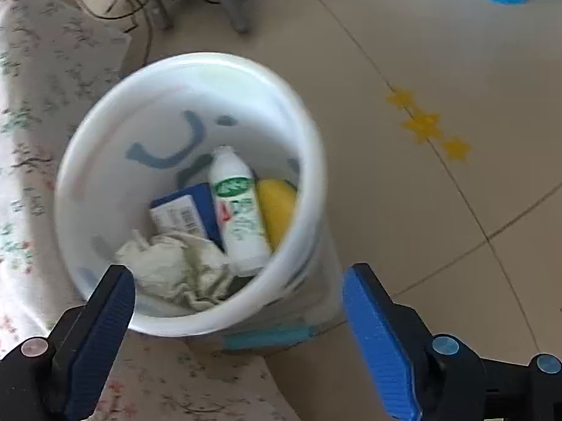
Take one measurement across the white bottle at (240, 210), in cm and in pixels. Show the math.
Physical size ≈ 3.7 cm
Opposite edges: (216, 216), (259, 206)
Apparent size = √((259 - 216)² + (216 - 206)²) = 44 px
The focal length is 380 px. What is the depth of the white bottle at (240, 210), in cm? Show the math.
Depth = focal length · physical size / apparent size = 380 · 3.7 / 44 = 32.0 cm
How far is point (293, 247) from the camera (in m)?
0.193
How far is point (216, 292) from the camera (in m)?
0.281
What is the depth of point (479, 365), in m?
0.063
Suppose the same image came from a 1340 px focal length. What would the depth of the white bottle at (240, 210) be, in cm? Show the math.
Depth = focal length · physical size / apparent size = 1340 · 3.7 / 44 = 112.7 cm
